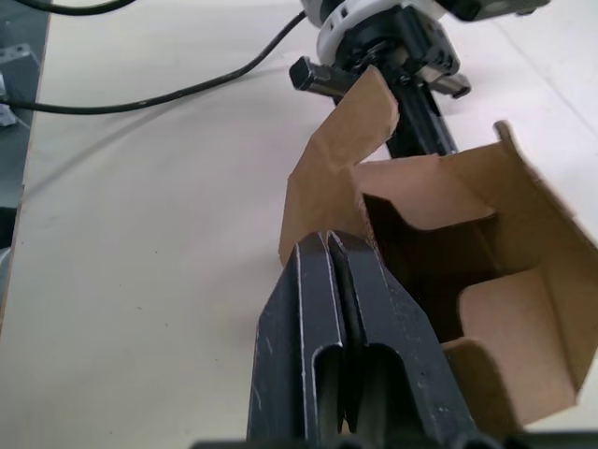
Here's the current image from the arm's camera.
Tell me the distance from the viewpoint to point (366, 326). Measure in cm. Tell me briefly.
=> That's 6.2 centimeters.
So how much further back is point (391, 168) than point (348, 349), then (cm)? Tell me briefly.
=> Approximately 6.4 centimeters.
Would point (72, 187) be more than 37 centimeters from the camera in this shot?
=> no
Please tell me the depth of point (373, 255) as seen from the camera. Measure in cm. Tell me briefly.
=> That's 7.7 centimeters.
what is distance of point (247, 67) to the camera
Measure in cm. Tell me briefly.
=> Looks like 26.6 centimeters.
Point (484, 260) is how far from the camera (cm)? Tell me briefly.
=> Depth: 12.5 centimeters.
